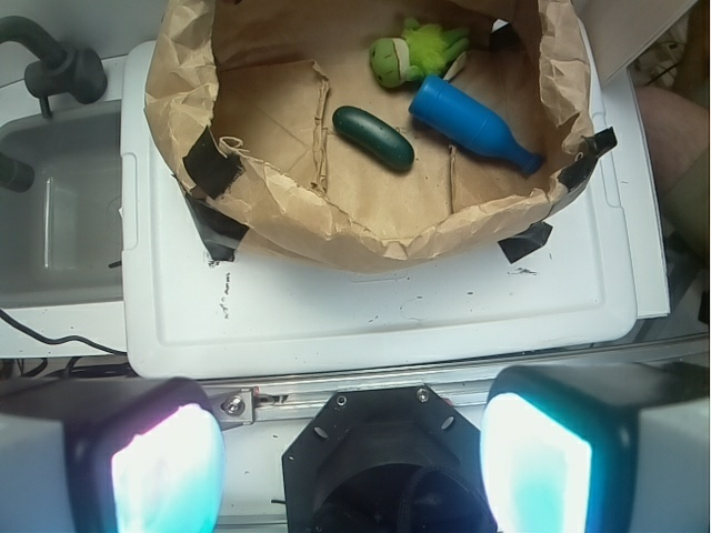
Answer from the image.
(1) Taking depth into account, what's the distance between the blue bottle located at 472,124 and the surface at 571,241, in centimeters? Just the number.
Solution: 13.2
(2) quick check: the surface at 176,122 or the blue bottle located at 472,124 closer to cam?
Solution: surface at 176,122
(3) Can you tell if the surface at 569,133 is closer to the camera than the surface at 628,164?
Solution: yep
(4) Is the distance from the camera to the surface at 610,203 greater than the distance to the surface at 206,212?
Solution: yep
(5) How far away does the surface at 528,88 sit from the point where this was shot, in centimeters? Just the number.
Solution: 28.8
